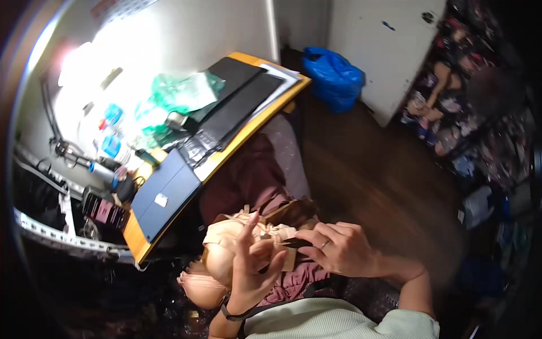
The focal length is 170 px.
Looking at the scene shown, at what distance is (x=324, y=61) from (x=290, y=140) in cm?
81.1

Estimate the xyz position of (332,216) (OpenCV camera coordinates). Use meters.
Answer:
(0.463, 0.359, 1.232)

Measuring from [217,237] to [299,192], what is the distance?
51.7 centimetres

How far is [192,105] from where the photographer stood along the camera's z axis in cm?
49.9

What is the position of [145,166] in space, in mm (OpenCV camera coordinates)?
(-407, -13, 459)

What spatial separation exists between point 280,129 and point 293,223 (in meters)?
0.441

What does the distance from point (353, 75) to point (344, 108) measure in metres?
0.291

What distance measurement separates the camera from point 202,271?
0.387 metres

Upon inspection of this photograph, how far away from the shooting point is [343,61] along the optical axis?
43.33 inches

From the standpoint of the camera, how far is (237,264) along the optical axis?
0.205m

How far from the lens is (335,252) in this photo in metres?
0.196

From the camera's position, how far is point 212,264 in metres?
0.322

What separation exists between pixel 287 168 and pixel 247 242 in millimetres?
556

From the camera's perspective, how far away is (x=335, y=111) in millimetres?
1208

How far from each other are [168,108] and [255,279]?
495 millimetres

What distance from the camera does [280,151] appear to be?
0.742 meters

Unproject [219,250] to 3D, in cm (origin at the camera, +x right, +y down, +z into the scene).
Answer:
(-11.1, 17.2, 33.1)

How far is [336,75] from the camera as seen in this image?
1.040 metres
